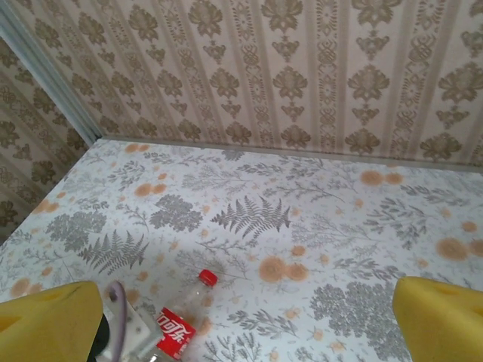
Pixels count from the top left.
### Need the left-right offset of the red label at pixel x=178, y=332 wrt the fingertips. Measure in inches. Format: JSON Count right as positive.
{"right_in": -3.6}

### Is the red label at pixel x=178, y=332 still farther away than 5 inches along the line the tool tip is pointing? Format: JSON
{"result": true}

